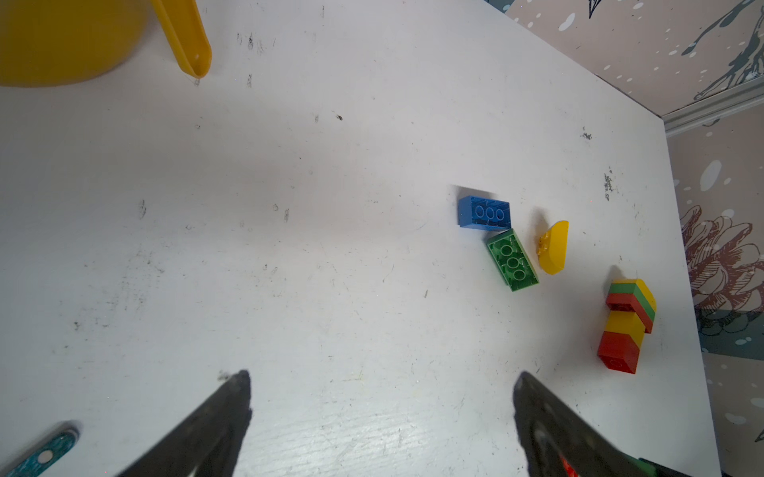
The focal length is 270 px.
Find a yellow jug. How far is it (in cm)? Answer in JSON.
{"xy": [65, 40], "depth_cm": 15.5}
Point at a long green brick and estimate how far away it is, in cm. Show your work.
Location: (505, 247)
Edge pixels: (498, 234), (525, 287)
Size in pixels = √((525 - 498)² + (287 - 234)²) = 59 px
Actual size ≈ 6.9 cm
Depth = focal length × actual size / size in pixels = 270 × 6.9 / 59 = 31.6 cm
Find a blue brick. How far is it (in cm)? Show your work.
Location: (484, 214)
Edge pixels: (482, 229), (487, 198)
Size in pixels = √((487 - 482)² + (229 - 198)²) = 31 px
Actual size ≈ 3.6 cm
Depth = focal length × actual size / size in pixels = 270 × 3.6 / 31 = 31.4 cm
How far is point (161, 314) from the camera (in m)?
0.19
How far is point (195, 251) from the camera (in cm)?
20.2
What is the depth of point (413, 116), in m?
0.31
